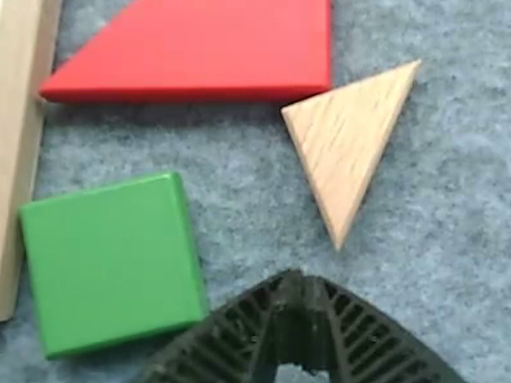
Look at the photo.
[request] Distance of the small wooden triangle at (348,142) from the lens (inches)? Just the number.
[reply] 5.1
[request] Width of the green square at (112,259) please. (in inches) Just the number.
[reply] 1.4
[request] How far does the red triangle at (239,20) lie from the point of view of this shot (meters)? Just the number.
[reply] 0.137
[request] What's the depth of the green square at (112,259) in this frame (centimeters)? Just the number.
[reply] 12.8
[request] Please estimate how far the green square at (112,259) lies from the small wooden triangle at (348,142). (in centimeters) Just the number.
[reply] 5.7
